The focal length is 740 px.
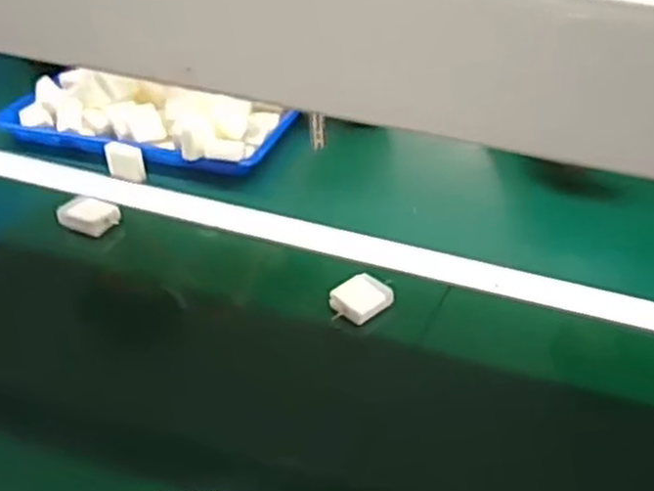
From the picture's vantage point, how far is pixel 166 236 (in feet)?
3.62

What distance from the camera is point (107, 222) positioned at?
81.8 cm

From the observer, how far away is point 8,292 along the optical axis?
4.249 feet

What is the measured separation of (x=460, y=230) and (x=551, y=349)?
175 mm

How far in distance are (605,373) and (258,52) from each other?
1.994ft

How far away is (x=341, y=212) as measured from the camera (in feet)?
2.89

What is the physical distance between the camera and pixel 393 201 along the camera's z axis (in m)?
0.86

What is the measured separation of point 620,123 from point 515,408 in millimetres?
493

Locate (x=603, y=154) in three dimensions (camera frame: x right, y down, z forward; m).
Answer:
(0.069, -0.022, 0.181)

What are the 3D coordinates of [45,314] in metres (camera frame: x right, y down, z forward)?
(-0.462, 0.127, 1.314)

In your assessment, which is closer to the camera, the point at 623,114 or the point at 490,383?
the point at 623,114

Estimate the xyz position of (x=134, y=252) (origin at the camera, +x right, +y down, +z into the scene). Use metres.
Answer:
(-0.268, 0.021, 1.126)

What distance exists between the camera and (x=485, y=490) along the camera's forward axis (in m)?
0.64

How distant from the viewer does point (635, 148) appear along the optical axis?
6.97 inches

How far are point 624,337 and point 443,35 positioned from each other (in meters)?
0.59

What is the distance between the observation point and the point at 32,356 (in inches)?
51.42

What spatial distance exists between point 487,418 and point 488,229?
0.26 metres

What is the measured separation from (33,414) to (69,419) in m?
0.06

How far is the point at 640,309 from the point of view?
2.189ft
